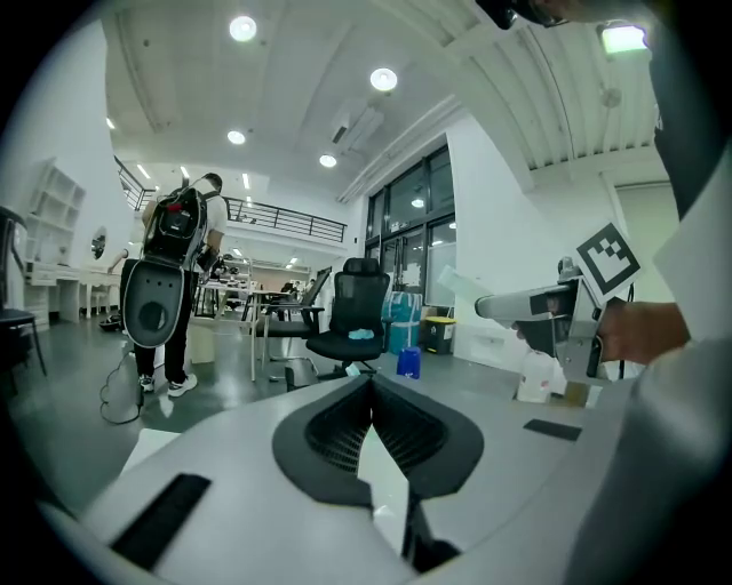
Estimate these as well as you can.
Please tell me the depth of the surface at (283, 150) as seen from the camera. Depth: 13.2 feet.
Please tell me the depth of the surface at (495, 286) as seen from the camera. Depth: 6.6 feet.
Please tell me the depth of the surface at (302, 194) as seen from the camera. Depth: 17.4 feet.
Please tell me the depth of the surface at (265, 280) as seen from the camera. Depth: 18.5 feet.
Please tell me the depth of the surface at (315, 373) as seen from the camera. Depth: 4.8 feet.
